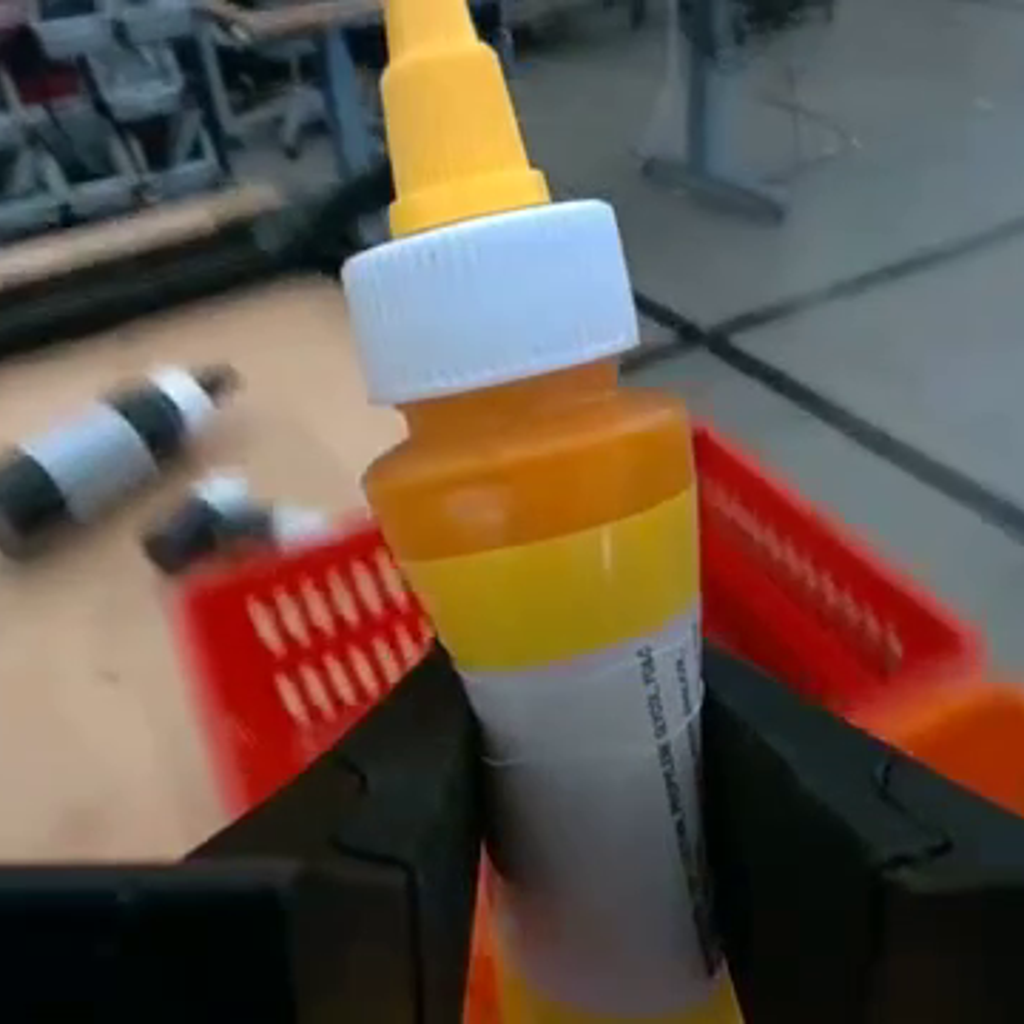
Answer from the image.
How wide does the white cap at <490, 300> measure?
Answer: 0.5 in
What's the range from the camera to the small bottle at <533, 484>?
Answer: 2.9 in
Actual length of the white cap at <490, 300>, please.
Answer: 0.9 in
